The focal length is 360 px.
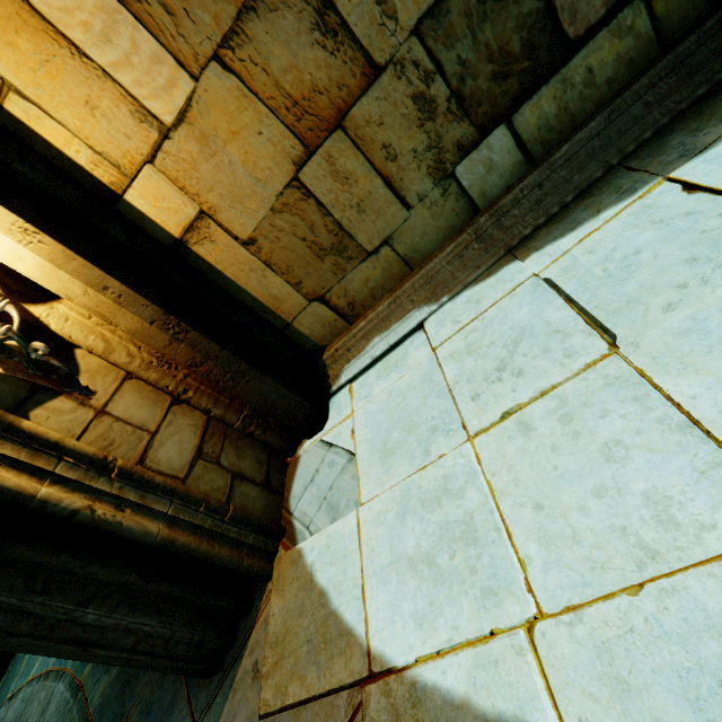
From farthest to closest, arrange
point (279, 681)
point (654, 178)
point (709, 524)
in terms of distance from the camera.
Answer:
point (654, 178)
point (279, 681)
point (709, 524)

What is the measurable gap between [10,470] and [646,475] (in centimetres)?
276

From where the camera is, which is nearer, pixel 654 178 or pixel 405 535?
pixel 405 535

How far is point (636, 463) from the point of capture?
4.29 feet

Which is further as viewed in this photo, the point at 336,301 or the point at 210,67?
the point at 336,301

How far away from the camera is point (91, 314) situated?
222 cm

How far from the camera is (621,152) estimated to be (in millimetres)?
2189

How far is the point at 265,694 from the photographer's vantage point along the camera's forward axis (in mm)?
1881

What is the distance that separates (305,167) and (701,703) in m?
2.86

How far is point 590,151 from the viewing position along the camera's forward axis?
7.52ft

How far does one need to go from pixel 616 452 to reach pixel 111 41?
10.4 ft

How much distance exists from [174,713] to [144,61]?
397 cm

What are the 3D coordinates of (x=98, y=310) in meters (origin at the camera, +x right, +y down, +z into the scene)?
(-1.61, -0.31, 2.21)

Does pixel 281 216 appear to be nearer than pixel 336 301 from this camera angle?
Yes

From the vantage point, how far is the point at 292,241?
8.70 feet

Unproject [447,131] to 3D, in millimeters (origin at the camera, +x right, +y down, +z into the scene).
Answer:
(551, -1467, 2307)

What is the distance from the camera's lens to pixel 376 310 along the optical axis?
116 inches

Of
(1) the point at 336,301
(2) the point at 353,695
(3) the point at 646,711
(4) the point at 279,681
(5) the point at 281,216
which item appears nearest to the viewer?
(3) the point at 646,711

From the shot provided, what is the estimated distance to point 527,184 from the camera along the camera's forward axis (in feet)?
7.98

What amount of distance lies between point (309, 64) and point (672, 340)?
7.57 feet

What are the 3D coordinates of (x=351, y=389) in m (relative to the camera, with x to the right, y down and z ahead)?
(-0.08, 0.24, 3.04)

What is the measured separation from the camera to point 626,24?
2.06 meters

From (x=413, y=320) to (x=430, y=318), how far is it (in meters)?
0.13
